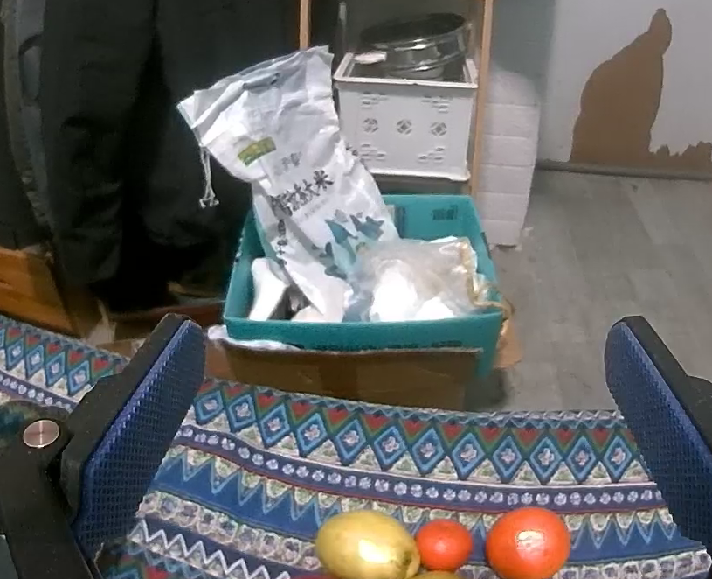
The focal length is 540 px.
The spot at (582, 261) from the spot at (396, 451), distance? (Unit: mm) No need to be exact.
Around 1005 millimeters
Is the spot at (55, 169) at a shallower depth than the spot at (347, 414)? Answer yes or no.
No
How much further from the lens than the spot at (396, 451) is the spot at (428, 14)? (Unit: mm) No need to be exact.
Around 436 millimeters
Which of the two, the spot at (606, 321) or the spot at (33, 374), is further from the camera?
The spot at (606, 321)
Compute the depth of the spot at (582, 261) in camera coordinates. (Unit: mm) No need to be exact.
Around 1297 millimeters
